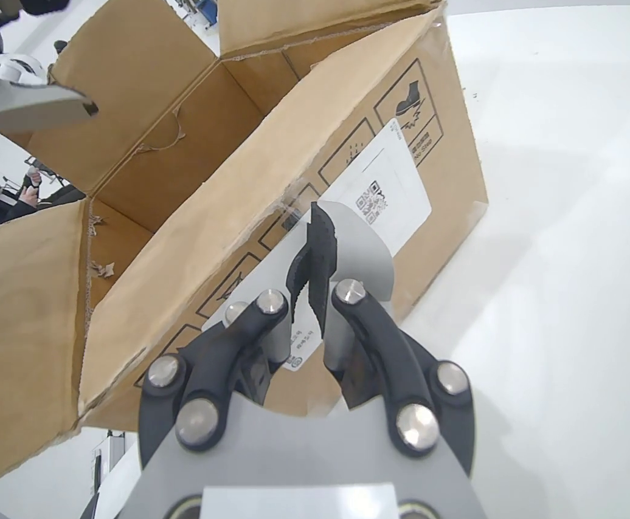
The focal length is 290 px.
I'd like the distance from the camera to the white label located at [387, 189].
15.1 cm
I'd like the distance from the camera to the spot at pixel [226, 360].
7.3 cm
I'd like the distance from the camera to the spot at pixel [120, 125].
27.0 cm
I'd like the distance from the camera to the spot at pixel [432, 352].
21.1 cm
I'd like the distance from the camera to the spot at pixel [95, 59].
23.5 cm
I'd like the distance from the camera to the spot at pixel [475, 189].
20.5 cm
